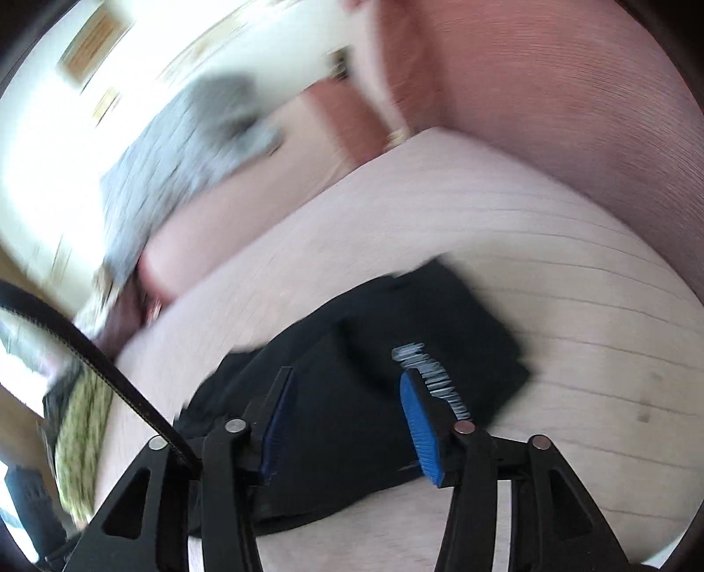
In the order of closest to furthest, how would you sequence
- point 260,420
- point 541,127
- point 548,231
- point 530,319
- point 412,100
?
point 260,420
point 530,319
point 548,231
point 541,127
point 412,100

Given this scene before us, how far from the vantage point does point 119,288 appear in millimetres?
643

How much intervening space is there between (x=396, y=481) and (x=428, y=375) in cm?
7.7

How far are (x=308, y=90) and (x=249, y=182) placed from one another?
0.299 m

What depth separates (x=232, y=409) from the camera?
25.3cm

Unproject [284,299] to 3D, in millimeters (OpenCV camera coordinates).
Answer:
(-90, -5, 364)

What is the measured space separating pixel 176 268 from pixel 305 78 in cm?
67.2

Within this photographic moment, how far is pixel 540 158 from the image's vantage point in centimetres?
27.9

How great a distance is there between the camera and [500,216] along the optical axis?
25.1cm

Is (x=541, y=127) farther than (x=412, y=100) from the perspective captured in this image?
No

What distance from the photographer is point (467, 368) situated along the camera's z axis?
153 millimetres

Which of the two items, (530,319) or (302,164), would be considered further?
(302,164)

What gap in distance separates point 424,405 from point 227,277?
53.0 centimetres

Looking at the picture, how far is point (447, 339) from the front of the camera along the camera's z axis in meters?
0.169

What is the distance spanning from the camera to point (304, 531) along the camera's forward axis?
0.157 metres

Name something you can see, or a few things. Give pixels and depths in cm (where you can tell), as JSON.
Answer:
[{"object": "green patterned cloth", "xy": [83, 422]}, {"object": "white logo", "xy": [433, 378]}, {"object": "cushion", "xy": [529, 246], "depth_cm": 21.1}, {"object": "pants", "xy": [361, 397]}]

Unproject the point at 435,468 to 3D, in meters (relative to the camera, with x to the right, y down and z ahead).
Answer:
(0.025, 0.048, 0.066)

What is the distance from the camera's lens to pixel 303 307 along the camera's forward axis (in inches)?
12.99
